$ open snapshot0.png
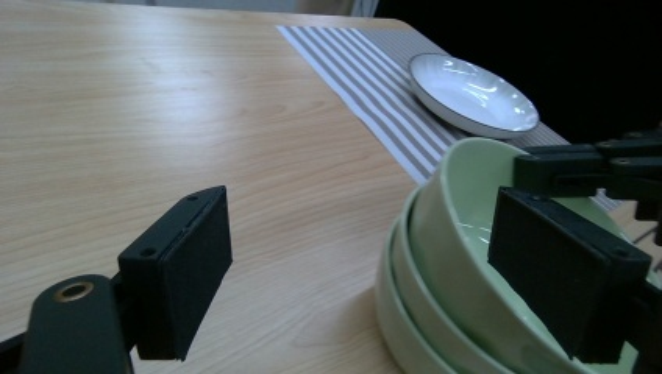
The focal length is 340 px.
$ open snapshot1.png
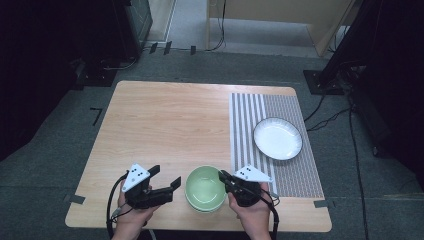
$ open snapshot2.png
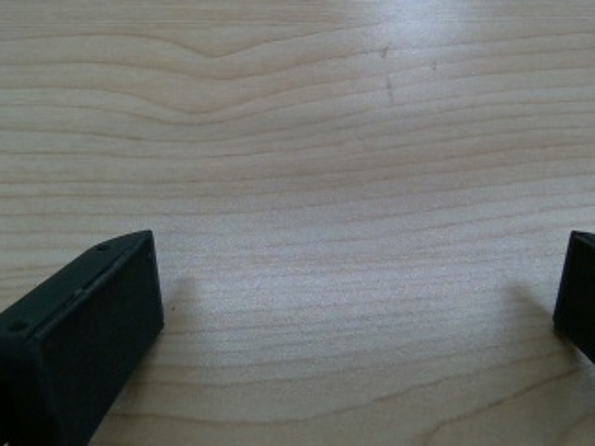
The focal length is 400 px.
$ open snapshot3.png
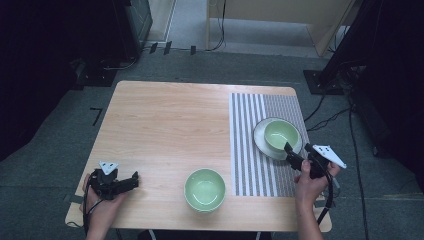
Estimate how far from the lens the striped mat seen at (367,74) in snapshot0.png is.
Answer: 18.2 inches
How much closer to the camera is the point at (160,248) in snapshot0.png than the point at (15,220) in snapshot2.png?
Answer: 2.0 inches
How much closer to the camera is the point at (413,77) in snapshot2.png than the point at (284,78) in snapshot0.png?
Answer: 10.5 inches
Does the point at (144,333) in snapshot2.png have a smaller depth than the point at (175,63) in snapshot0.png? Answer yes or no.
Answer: Yes
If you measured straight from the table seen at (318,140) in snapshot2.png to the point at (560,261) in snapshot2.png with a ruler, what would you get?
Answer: 3.0 inches
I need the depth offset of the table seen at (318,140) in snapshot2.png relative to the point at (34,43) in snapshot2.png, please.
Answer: -0.9 inches
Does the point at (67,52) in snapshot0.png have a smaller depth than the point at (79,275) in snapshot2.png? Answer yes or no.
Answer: No
